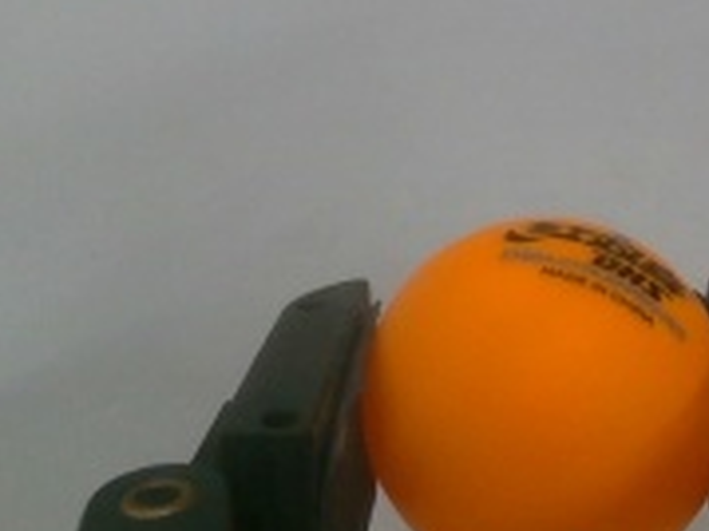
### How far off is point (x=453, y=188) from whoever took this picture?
191 millimetres.

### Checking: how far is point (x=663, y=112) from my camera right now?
207 millimetres.

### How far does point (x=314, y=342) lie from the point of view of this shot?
89 millimetres.

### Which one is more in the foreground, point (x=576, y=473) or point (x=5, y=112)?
Point (x=576, y=473).

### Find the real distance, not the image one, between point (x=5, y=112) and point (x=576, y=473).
158 millimetres.

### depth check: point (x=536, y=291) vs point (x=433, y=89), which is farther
Point (x=433, y=89).

